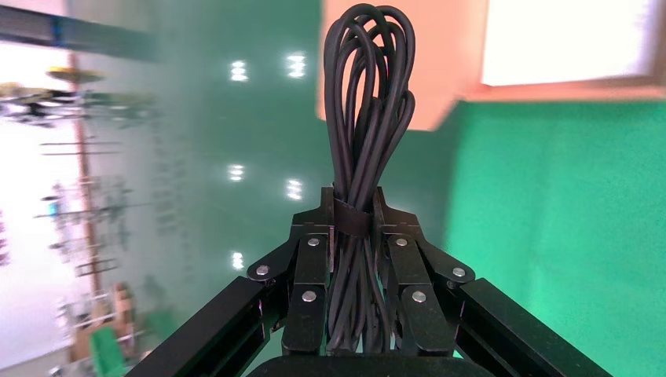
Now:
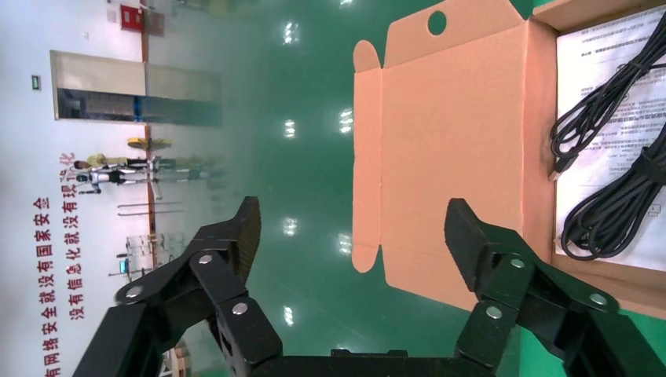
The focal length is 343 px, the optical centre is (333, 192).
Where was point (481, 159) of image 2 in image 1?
[435, 17]
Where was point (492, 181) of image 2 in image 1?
[443, 36]
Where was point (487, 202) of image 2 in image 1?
[438, 55]
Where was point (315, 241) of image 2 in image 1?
[280, 128]
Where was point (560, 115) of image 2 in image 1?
out of view
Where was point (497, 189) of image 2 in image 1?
[447, 42]
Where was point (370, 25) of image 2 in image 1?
out of view
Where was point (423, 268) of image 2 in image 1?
hidden
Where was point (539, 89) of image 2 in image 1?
out of view
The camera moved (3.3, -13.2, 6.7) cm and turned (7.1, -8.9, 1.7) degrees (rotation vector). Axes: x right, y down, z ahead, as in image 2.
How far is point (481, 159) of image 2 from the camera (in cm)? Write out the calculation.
Same point in image 1: (435, 17)
Lens distortion: small
With the camera's turn undone = (435, 17) rotated by (-7.1, 8.9, -1.7) degrees = (484, 56)
Disparity in y = 56 − 159 = -103 px
Pixels from centre = 56 − 192 = -136 px
Depth = (focal length × move down − pixels from centre × move ahead) ÷ disparity = (343 × (-13.2) − (-136) × 6.7) ÷ (-103) = (-4527.6 − (-911.2)) ÷ (-103) = -3616.4 ÷ (-103) = 35.1 cm
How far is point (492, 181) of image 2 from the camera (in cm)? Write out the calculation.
Same point in image 1: (443, 36)
Lens distortion: small
With the camera's turn undone = (443, 36) rotated by (-7.1, 8.9, -1.7) degrees = (494, 73)
Disparity in y = 73 − 181 = -108 px
Pixels from centre = 73 − 192 = -119 px
Depth = (focal length × move down − pixels from centre × move ahead) ÷ disparity = (343 × (-13.2) − (-119) × 6.7) ÷ (-108) = (-4527.6 − (-797.3)) ÷ (-108) = -3730.3 ÷ (-108) = 34.5 cm
